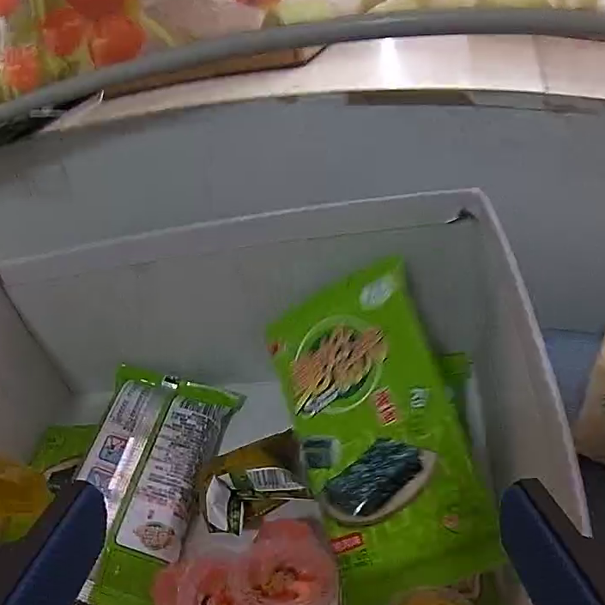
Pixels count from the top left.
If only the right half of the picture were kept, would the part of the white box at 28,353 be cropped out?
Yes.
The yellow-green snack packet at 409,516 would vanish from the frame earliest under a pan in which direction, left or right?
Left.
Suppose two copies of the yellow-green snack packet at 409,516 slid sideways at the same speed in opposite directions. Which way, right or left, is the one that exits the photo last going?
Left.
